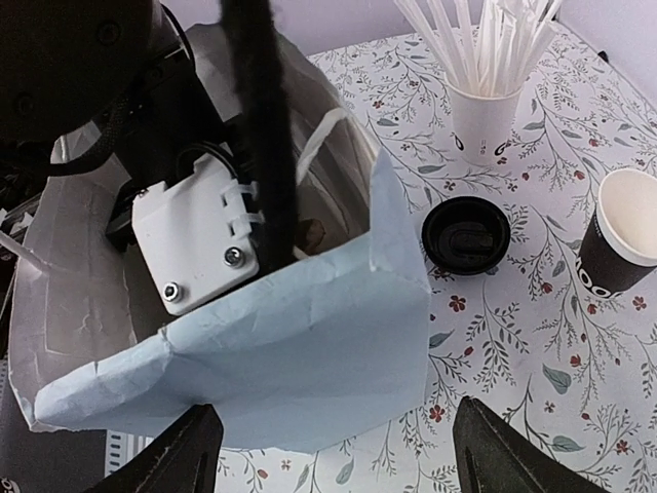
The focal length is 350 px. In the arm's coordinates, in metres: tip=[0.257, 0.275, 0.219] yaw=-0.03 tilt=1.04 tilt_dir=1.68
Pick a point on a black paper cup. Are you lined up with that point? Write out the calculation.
Black paper cup: at (617, 257)
Going straight down, the gripper lands at: (392, 437)
Error right in the image ~ 0.197 m
Error up in the image ~ 0.095 m
Image right, in the arm's axes = (cos(yaw), sin(yaw)) = (cos(-0.03), sin(-0.03)) = (1.000, -0.030)
Image up, in the arm's axes = (-sin(yaw), cos(yaw)) = (0.030, 1.000)
Move = error right * image right + error up * image up = 0.197 * (1.000, -0.030) + 0.095 * (0.030, 1.000) = (0.200, 0.089) m
Goal = tip + move = (0.257, 0.275) + (0.200, 0.089) = (0.457, 0.364) m
Length of the move = sqrt(0.200**2 + 0.089**2) = 0.219 m
Lined up (within 0.02 m)? 0.219 >= 0.02, so no
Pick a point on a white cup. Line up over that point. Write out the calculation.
White cup: at (482, 120)
Going straight down, the gripper lands at: (392, 437)
Error right in the image ~ 0.135 m
Error up in the image ~ 0.277 m
Image right, in the arm's axes = (cos(yaw), sin(yaw)) = (cos(-0.03), sin(-0.03)) = (1.000, -0.030)
Image up, in the arm's axes = (-sin(yaw), cos(yaw)) = (0.030, 1.000)
Move = error right * image right + error up * image up = 0.135 * (1.000, -0.030) + 0.277 * (0.030, 1.000) = (0.143, 0.273) m
Goal = tip + move = (0.257, 0.275) + (0.143, 0.273) = (0.400, 0.548) m
Length of the move = sqrt(0.143**2 + 0.273**2) = 0.308 m
Lined up already (within 0.02 m)? 0.308 >= 0.02, so no
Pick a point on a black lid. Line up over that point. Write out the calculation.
Black lid: at (466, 231)
Going straight down, the gripper lands at: (392, 437)
Error right in the image ~ 0.096 m
Error up in the image ~ 0.190 m
Image right, in the arm's axes = (cos(yaw), sin(yaw)) = (cos(-0.03), sin(-0.03)) = (1.000, -0.030)
Image up, in the arm's axes = (-sin(yaw), cos(yaw)) = (0.030, 1.000)
Move = error right * image right + error up * image up = 0.096 * (1.000, -0.030) + 0.190 * (0.030, 1.000) = (0.102, 0.187) m
Goal = tip + move = (0.257, 0.275) + (0.102, 0.187) = (0.359, 0.462) m
Length of the move = sqrt(0.102**2 + 0.187**2) = 0.213 m
Lined up already (within 0.02 m)? 0.213 >= 0.02, so no
